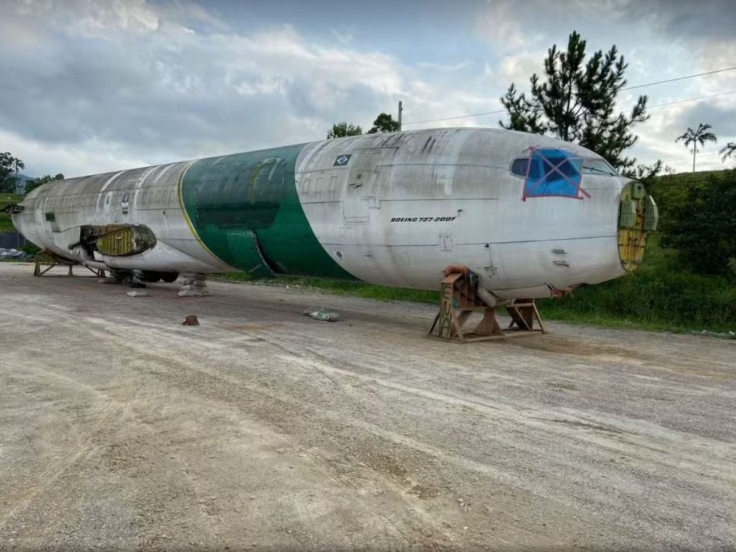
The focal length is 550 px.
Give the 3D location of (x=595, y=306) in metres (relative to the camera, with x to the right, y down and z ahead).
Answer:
(6.91, 0.92, 16.69)

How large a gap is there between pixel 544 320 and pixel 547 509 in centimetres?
1187

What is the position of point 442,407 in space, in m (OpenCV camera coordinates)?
(0.85, 1.52, 6.34)

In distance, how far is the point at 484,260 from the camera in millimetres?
10567

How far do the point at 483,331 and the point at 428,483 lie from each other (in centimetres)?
765

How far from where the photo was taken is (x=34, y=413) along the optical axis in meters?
5.88

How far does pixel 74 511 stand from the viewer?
380 centimetres

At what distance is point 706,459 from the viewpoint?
4.94 m

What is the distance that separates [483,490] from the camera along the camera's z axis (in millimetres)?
4211

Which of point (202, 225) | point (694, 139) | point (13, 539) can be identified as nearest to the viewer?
point (13, 539)

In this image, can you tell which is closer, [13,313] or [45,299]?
[13,313]

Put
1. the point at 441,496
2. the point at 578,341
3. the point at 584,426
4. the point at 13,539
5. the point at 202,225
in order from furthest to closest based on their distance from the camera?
the point at 202,225 > the point at 578,341 > the point at 584,426 > the point at 441,496 > the point at 13,539

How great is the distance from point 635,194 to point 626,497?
7.11m

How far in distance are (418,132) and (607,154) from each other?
835cm

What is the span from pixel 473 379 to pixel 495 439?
8.13 feet

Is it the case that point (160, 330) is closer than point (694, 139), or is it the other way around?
point (160, 330)

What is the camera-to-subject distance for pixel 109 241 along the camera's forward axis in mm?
18781

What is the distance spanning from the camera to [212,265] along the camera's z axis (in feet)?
53.0

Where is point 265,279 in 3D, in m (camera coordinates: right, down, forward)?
(-4.89, 0.19, 26.42)

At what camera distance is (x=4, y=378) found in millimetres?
7257

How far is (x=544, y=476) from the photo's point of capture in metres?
4.49

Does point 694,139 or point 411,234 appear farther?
point 694,139

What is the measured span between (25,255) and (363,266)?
39682 millimetres
